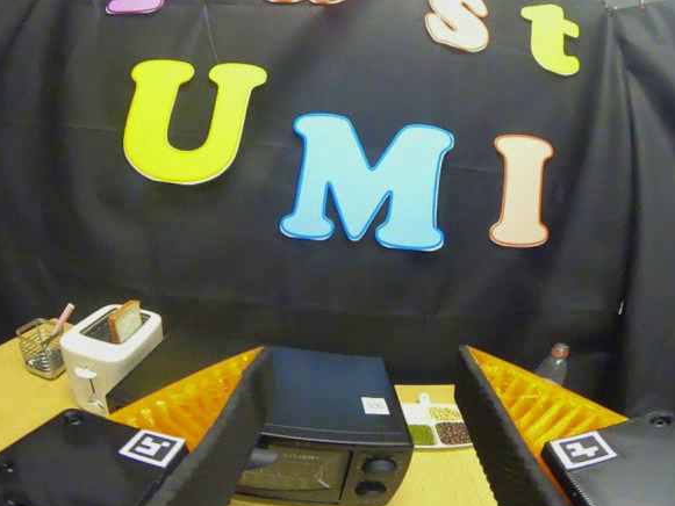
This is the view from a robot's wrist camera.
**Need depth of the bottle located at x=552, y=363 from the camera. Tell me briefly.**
About 559 mm.

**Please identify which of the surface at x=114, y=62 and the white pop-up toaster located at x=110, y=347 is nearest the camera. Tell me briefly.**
Going with the white pop-up toaster located at x=110, y=347.

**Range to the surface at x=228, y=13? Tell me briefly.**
Maybe 704 mm.

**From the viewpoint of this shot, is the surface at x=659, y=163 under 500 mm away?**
No.

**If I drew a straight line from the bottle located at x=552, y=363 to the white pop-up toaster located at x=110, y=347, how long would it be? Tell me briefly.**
I'd say 708 mm.

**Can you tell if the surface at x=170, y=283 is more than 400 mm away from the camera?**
Yes.

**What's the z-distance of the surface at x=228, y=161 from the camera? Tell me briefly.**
Estimated at 762 mm.

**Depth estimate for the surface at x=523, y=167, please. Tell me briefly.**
Depth: 804 mm.

